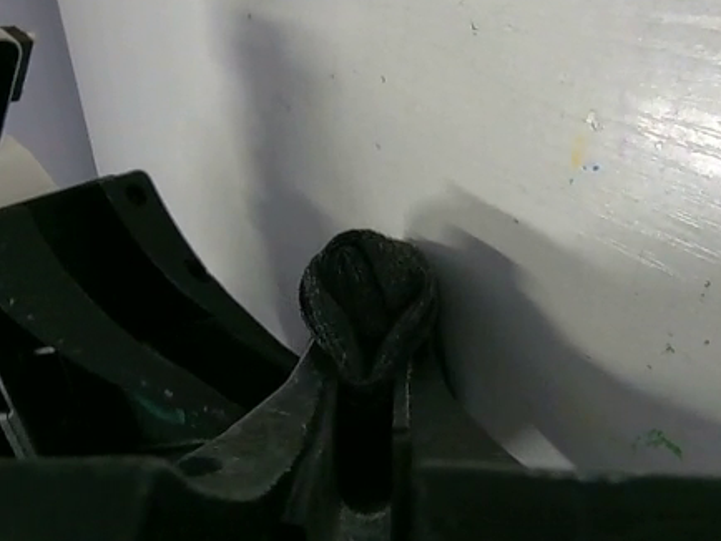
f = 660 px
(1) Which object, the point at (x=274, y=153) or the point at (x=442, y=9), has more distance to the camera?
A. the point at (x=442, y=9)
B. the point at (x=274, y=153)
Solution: B
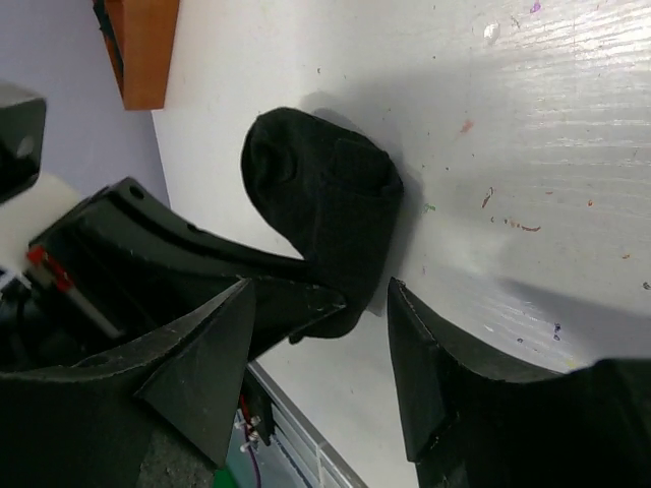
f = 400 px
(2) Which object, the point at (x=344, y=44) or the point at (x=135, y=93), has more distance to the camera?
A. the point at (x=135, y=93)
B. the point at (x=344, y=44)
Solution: A
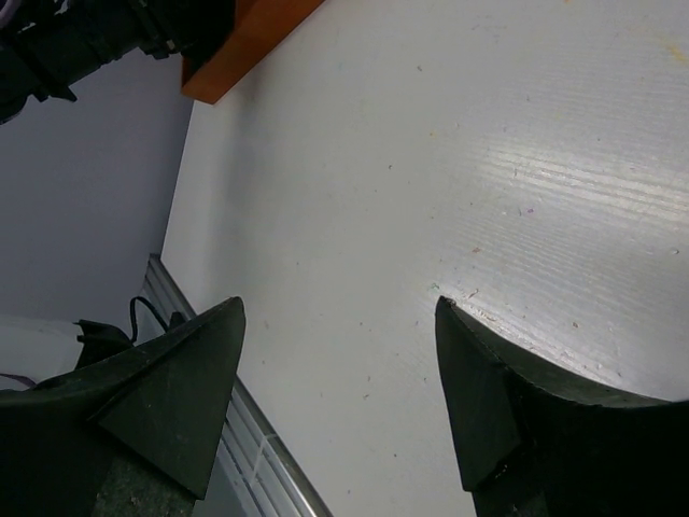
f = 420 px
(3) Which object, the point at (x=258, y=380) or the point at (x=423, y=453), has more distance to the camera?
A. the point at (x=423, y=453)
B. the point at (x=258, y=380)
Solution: B
